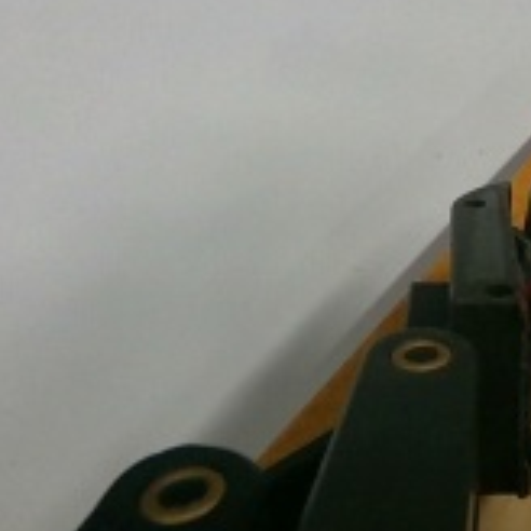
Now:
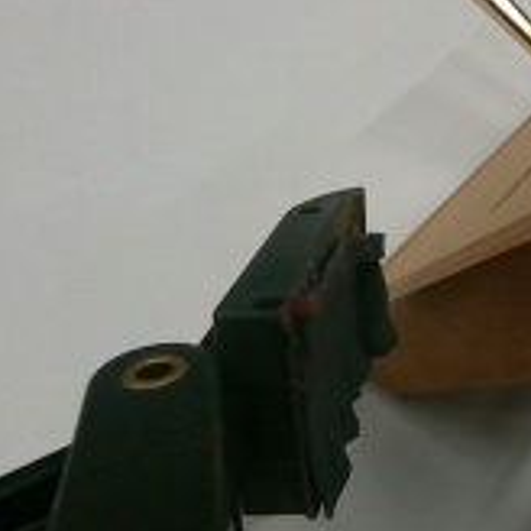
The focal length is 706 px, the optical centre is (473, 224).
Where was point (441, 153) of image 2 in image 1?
hidden
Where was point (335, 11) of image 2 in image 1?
[213, 101]
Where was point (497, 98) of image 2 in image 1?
hidden
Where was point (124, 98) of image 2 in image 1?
out of view
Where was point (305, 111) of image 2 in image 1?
[149, 301]
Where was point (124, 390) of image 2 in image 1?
on the gripper
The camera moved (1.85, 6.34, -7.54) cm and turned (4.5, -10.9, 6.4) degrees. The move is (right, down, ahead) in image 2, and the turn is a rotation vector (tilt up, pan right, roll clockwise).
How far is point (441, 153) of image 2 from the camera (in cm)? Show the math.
Match in image 1: hidden, so can't triangulate
Depth by eye ≈ 20.0 cm
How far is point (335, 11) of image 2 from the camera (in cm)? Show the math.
Match in image 1: (213, 101)
Lens distortion: small
Corrected for the turn = (213, 101) rotated by (-4.5, 10.9, -6.4) degrees = (350, 183)
Shift in y = 183 - 11 = 172 px
Pixels from centre = 183 - 224 = -41 px
Depth = (focal length × move down - pixels from centre × move ahead) / shift = (706 × 6.34 - (-41) × (-7.54)) / 172 = (4476.04 - 309.14) / 172 = 4166.9 / 172 = 24.2 cm
